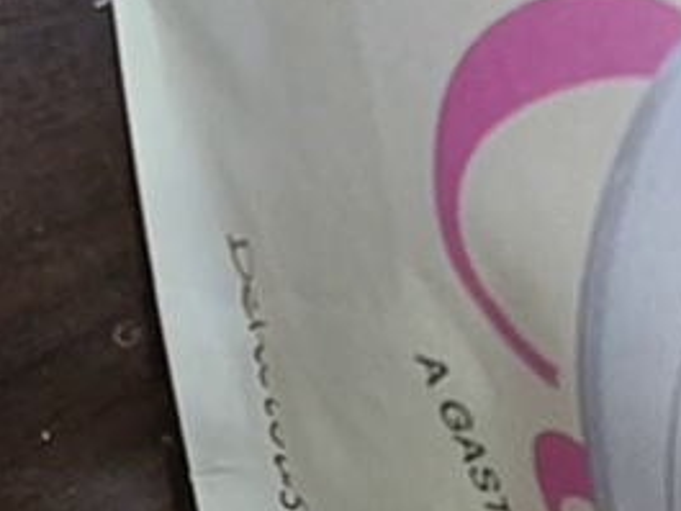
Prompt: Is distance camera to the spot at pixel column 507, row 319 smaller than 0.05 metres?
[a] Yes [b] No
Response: b

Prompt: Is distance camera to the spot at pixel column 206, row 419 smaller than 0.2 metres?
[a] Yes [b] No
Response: a

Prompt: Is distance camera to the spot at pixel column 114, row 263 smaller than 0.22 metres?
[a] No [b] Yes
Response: b

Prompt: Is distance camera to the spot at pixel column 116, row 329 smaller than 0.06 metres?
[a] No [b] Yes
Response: a

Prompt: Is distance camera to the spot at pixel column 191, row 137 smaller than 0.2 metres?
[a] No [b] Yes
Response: b

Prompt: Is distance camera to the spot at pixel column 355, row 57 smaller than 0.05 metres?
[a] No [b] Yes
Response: a

